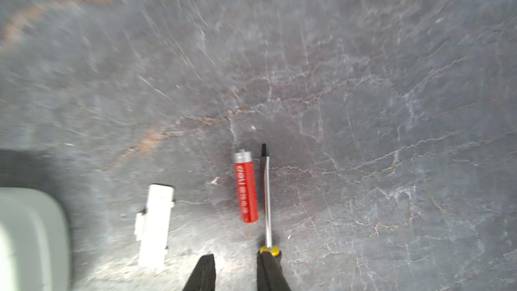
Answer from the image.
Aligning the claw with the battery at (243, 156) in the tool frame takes 0.4 cm right and 2.7 cm up.
